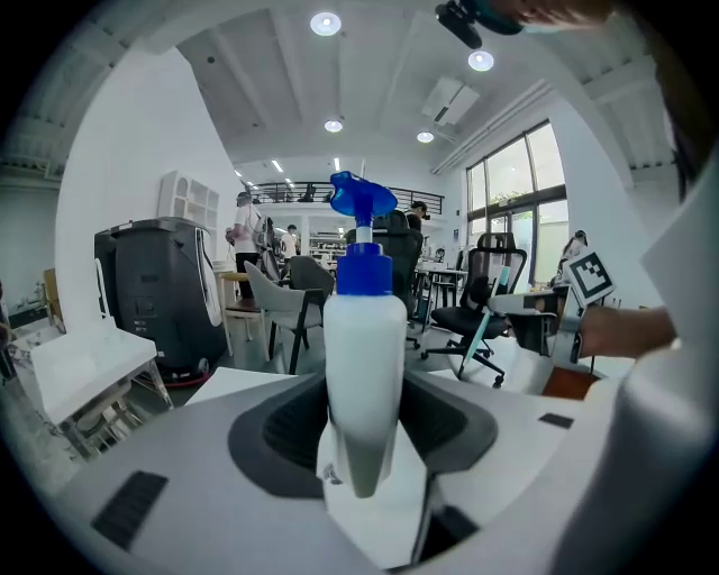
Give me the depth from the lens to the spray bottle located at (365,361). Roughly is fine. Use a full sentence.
Measured from the camera, the spray bottle located at (365,361) is 8 cm away.
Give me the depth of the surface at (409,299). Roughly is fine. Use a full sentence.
Measured from the camera, the surface at (409,299) is 117 cm away.
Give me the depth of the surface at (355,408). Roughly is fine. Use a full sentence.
Measured from the camera, the surface at (355,408) is 9 cm away.
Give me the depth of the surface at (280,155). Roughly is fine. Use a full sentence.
Measured from the camera, the surface at (280,155) is 468 cm away.
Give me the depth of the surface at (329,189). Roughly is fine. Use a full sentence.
Measured from the camera, the surface at (329,189) is 565 cm away.
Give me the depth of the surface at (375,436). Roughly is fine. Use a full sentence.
Measured from the camera, the surface at (375,436) is 9 cm away.
